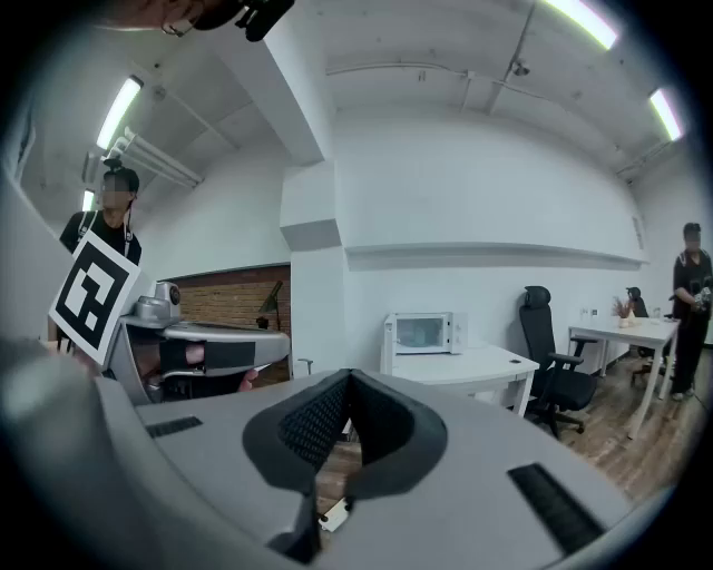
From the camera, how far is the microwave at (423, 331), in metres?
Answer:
0.947 m
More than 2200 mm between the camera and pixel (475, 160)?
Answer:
no
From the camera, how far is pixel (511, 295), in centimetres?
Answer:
106.1 cm
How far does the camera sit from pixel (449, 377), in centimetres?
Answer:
58.5 cm
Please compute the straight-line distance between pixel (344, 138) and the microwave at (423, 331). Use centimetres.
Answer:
168.7 cm
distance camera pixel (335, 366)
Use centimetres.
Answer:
107.5 cm
